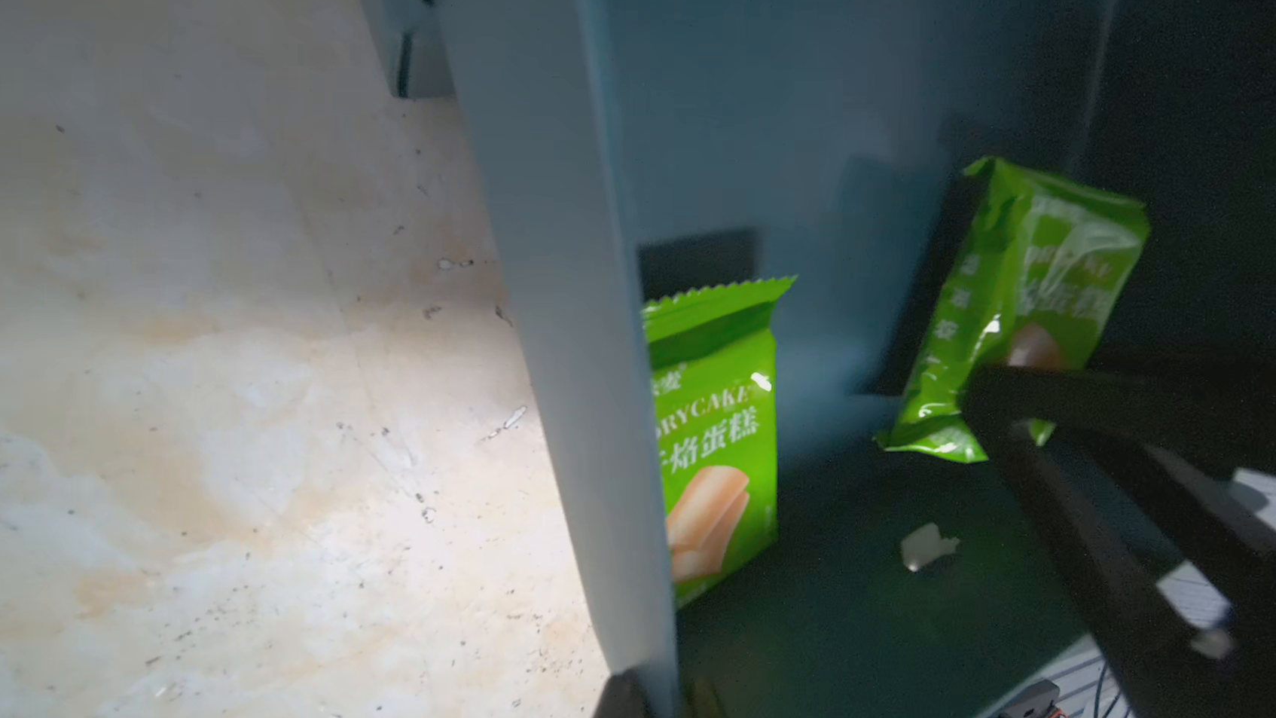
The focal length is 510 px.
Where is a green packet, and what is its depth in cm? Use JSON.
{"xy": [1055, 238], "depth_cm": 10.9}
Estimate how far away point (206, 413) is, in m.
0.140
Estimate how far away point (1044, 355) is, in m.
0.117
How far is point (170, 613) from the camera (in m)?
0.149
